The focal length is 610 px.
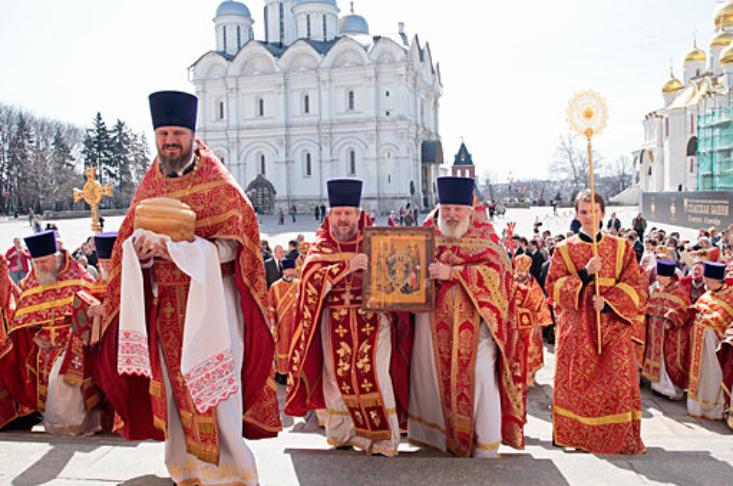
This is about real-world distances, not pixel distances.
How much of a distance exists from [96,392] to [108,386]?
88.8 inches

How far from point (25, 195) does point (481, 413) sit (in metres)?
63.9

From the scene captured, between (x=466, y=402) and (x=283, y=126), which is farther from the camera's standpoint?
(x=283, y=126)

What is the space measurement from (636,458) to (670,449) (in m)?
1.19

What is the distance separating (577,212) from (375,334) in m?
1.91

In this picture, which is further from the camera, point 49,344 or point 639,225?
point 639,225

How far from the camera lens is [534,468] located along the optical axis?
3697mm

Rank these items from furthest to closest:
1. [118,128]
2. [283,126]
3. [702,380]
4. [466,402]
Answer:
[118,128] → [283,126] → [702,380] → [466,402]

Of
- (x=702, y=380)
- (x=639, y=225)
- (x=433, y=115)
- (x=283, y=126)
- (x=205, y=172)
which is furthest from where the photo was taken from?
(x=433, y=115)

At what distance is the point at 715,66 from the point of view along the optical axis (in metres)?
40.2

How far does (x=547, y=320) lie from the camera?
27.5ft

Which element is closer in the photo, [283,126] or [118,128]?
[283,126]

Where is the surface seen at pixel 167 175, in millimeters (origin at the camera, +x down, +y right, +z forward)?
(-380, -1113, 3483)

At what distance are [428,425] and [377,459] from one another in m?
0.73

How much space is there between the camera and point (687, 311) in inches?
286

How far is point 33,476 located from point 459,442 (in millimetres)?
2604

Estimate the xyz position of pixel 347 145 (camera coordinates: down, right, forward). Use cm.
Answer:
(-773, -142, 4828)

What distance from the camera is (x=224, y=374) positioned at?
3.22 meters

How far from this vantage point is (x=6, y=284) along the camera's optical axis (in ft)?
18.4

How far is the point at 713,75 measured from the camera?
3902cm

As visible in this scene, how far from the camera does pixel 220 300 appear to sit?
3221 millimetres

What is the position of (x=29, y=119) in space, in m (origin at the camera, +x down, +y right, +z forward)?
(-12.05, -32.70, 61.02)

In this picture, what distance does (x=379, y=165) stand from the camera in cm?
4756
